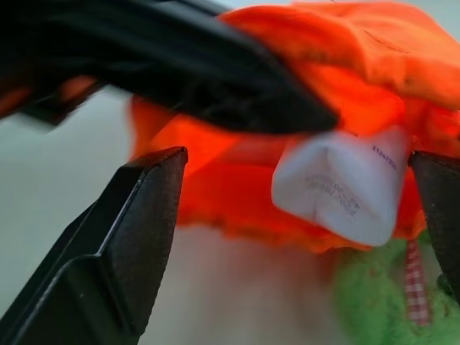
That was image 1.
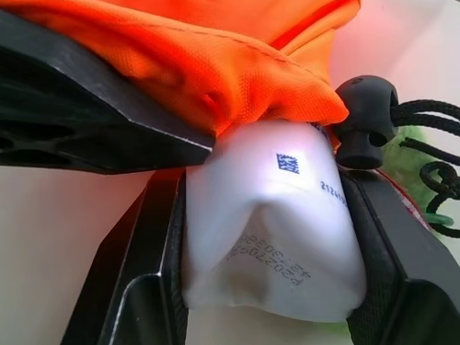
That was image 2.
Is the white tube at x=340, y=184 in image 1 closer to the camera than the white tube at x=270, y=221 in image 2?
No
